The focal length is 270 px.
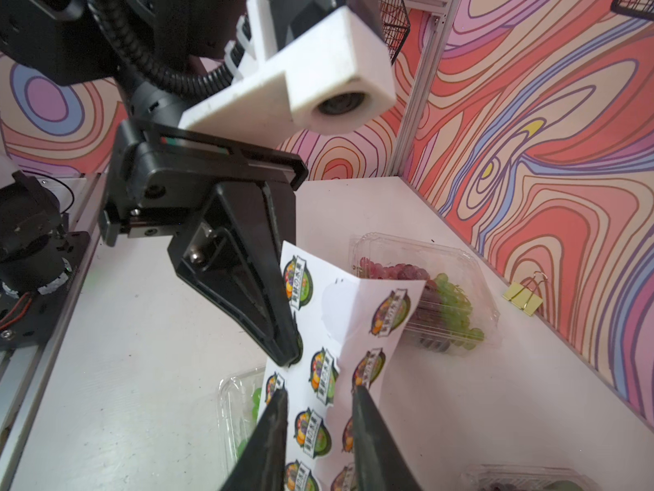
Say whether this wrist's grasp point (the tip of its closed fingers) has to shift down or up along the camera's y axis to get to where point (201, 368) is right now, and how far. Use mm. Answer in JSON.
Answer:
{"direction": "down", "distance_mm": 91}

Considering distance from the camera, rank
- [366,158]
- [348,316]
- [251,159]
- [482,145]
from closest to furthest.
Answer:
[348,316]
[251,159]
[482,145]
[366,158]

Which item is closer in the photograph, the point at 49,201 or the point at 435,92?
the point at 49,201

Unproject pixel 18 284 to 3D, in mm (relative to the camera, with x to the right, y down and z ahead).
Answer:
(-392, 46, 341)

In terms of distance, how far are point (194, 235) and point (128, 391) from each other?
0.281 metres

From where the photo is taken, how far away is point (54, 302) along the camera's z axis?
1.173ft

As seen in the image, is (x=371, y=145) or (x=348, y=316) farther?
(x=371, y=145)

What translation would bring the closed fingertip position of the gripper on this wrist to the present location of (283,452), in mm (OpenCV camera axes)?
(-12, 8, -13)

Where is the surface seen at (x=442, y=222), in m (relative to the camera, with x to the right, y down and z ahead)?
(0.277, -0.052, 0.666)

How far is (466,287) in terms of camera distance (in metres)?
0.429

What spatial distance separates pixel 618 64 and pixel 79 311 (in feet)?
2.695

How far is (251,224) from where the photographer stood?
126mm

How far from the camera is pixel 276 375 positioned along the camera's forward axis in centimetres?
14.1

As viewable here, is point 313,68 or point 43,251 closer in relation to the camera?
point 313,68

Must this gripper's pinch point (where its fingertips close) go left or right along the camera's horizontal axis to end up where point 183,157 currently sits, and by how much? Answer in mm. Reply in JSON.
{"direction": "left", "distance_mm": 58}

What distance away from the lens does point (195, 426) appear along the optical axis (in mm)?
293

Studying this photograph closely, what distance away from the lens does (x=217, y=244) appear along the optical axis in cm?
14.3

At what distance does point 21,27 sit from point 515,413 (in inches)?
21.92

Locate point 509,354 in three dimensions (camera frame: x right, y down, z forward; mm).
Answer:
(279, 155, 424)

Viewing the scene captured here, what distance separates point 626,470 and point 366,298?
46.7cm

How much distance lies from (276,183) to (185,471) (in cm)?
28.7

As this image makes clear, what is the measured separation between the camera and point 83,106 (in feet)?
1.741

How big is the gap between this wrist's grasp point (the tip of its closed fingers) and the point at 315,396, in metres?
0.031

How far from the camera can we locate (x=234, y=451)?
10.05 inches

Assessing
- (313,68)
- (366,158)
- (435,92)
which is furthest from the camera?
(366,158)

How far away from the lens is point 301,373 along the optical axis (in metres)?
0.129

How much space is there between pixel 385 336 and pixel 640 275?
1.666 ft
